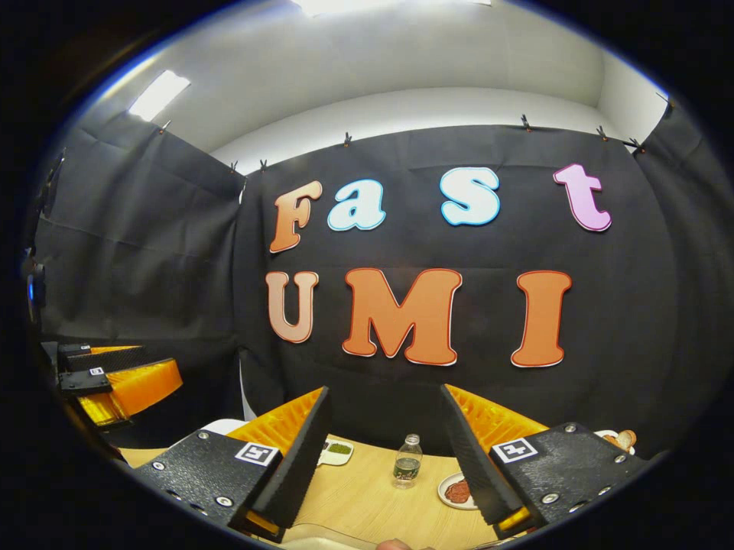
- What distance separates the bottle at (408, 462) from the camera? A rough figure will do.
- 37 centimeters.
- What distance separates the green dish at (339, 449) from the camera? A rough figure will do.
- 57 centimeters.
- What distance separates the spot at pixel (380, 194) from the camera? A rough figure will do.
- 76 centimeters.
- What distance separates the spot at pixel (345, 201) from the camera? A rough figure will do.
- 81 centimeters.
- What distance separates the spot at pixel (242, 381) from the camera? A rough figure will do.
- 81 centimeters.
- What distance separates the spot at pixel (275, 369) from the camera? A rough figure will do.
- 84 centimeters.
